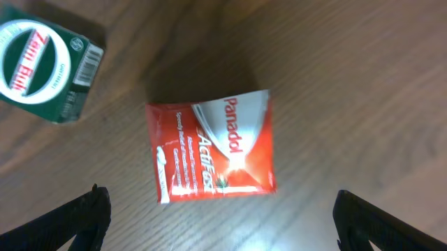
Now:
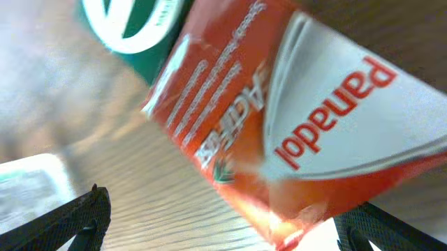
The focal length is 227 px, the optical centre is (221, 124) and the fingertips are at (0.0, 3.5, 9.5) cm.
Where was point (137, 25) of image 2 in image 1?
[37, 88]
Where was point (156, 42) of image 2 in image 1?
[52, 98]
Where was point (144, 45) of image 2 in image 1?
[42, 99]
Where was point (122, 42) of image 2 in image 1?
[24, 98]
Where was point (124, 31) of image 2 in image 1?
[26, 92]
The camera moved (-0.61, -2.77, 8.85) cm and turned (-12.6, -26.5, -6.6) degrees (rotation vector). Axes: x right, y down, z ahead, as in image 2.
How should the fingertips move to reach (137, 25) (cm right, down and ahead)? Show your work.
Match in image 1: (37, 88)
Lens distortion: small, but the point shifts too little to triangulate reliably
Depth by eye ≈ 9.3 cm
Right of the camera = (x − centre x) × depth / focal length = (137 − 221) × 9.3 / 227 = -3.4 cm
Down from the camera = (y − centre y) × depth / focal length = (25 − 124) × 9.3 / 227 = -4.1 cm
From the fingertips = (right, down, depth) − fingertips = (-3.4, -4.1, 9.3) − (0.0, 3.5, 9.5) = (-3.4, -7.6, -0.2) cm
Between the fingers? no
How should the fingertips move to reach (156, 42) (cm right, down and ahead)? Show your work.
Match in image 1: (52, 98)
Lens distortion: small, but the point shifts too little to triangulate reliably
Depth by eye ≈ 9.2 cm
Right of the camera = (x − centre x) × depth / focal length = (156 − 221) × 9.2 / 227 = -2.6 cm
Down from the camera = (y − centre y) × depth / focal length = (42 − 124) × 9.2 / 227 = -3.3 cm
From the fingertips = (right, down, depth) − fingertips = (-2.6, -3.3, 9.2) − (0.0, 3.5, 9.5) = (-2.6, -6.8, -0.3) cm
Between the fingers? no
